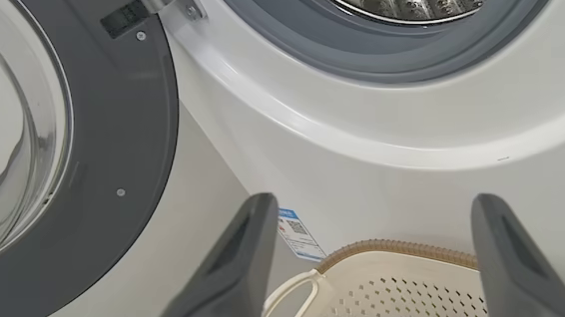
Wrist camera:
- How far off is pixel (67, 74) from whoever took this picture?
- about 15.9 inches
- Find the depth of pixel (15, 177).
- about 16.2 inches
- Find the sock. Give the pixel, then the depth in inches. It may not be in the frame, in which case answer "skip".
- skip
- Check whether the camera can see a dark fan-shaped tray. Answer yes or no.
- no
